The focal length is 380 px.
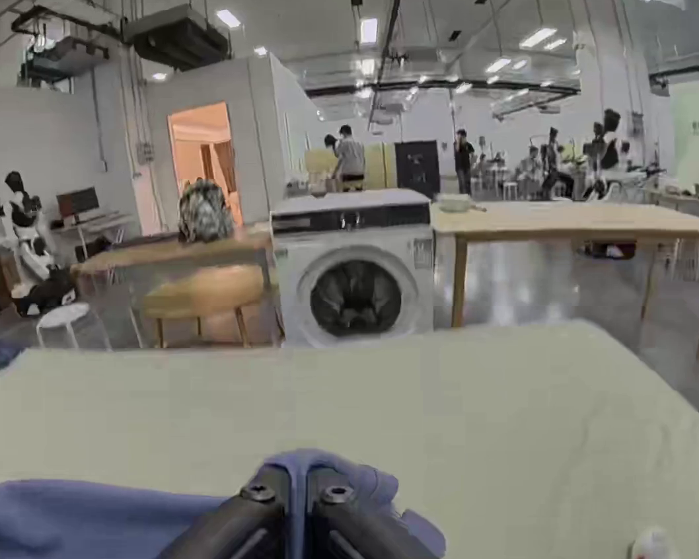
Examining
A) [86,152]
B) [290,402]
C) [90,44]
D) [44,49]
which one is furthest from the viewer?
[86,152]

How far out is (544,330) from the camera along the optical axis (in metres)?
0.890

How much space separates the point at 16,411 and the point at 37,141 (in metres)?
5.606

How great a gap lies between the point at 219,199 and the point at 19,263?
4214 millimetres

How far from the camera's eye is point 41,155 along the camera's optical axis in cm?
407.9

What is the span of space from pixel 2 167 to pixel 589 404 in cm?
599.2

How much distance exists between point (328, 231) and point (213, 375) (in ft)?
2.334

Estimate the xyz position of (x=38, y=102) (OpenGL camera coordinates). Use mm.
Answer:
(-4557, 2852, -3948)

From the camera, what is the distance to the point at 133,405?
2.217 ft

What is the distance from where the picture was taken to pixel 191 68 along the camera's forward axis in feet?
18.194

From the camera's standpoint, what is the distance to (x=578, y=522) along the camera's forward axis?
363mm

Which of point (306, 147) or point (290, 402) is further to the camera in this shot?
point (306, 147)

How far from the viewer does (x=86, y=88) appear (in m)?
4.827

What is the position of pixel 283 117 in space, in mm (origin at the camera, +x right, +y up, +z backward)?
(-1096, 2889, -6242)

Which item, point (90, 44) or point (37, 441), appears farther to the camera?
point (90, 44)

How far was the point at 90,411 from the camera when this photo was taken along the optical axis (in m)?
0.643

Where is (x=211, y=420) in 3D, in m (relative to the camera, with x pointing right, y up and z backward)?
(-0.256, -0.265, -0.636)

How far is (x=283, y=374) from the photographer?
31.23 inches

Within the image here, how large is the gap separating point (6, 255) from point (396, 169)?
720.1cm

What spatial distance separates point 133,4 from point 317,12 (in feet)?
13.888

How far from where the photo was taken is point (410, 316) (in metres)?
1.458

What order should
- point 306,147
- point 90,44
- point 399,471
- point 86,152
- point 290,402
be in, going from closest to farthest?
point 399,471, point 290,402, point 90,44, point 86,152, point 306,147
